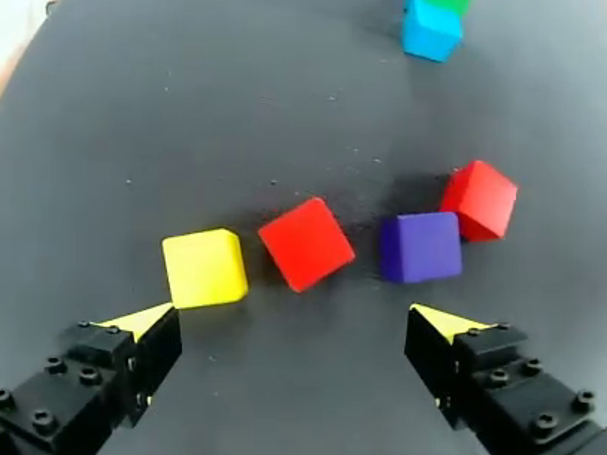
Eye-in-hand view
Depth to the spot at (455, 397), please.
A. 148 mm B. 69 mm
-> B
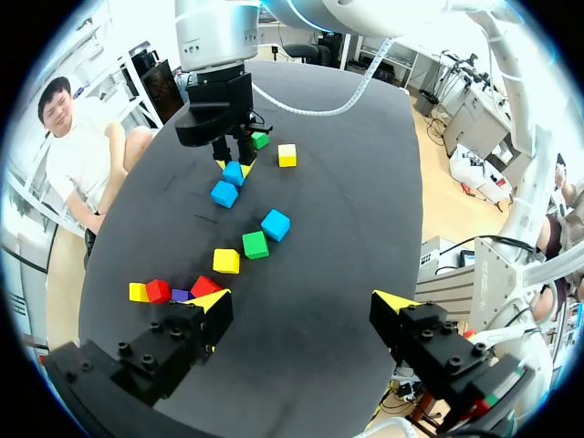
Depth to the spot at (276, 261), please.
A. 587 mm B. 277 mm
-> B
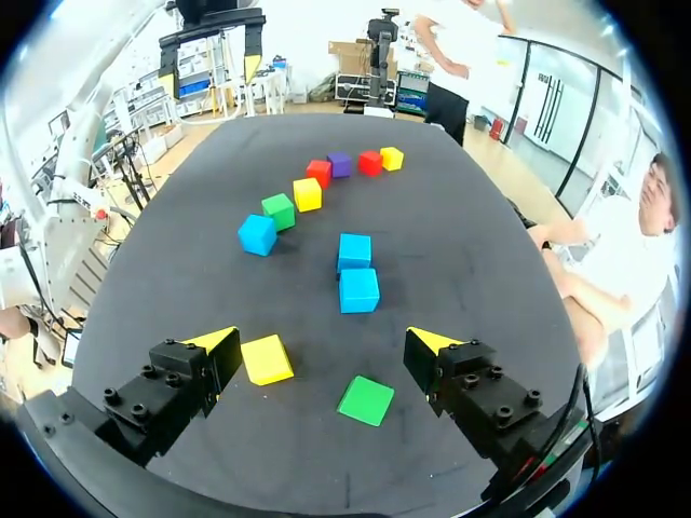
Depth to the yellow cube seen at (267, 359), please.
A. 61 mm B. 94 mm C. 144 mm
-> C
